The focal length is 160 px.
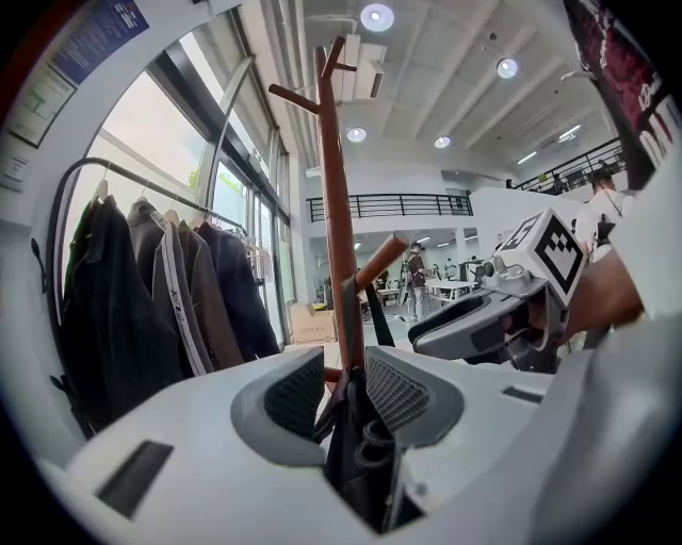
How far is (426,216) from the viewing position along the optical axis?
4829 millimetres

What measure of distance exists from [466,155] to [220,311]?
27.098ft

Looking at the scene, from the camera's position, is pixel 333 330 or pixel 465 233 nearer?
pixel 333 330

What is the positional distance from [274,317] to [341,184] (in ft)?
8.36

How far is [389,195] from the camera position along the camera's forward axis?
4700 mm

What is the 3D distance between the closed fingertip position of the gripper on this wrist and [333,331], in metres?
2.67

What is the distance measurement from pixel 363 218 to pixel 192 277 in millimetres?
4749

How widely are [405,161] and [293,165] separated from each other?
12.122ft

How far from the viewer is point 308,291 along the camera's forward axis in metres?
3.69

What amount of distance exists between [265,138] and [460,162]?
21.865 feet

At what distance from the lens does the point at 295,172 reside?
3.70 metres

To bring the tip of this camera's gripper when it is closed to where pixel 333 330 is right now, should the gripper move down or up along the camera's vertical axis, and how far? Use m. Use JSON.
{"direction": "down", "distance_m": 0.947}

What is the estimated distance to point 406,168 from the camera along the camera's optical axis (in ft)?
15.42

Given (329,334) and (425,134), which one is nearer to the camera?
(329,334)

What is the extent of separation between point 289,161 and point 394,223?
353.8 cm

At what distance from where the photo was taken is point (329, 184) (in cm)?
15.8

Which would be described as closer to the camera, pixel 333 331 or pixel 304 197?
pixel 333 331

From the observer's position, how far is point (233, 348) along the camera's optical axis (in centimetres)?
45.6

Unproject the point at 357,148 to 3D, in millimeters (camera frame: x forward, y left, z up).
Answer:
(4536, -487, 4048)

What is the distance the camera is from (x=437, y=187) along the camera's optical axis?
15.792 ft

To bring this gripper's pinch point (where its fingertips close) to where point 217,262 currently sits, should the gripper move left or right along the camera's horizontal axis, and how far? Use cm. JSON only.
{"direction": "left", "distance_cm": 49.2}

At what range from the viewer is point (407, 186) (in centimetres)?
474.7

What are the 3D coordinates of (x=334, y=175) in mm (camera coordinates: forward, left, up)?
(157, 9, 103)

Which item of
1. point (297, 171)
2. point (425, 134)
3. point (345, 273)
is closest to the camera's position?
point (345, 273)

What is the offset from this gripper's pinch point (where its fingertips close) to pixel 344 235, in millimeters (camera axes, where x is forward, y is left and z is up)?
(47, 6, 88)

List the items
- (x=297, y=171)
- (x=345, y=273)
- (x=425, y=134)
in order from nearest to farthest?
(x=345, y=273) < (x=297, y=171) < (x=425, y=134)

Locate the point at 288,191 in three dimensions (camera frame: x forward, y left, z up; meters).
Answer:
(3.670, 1.362, 2.006)
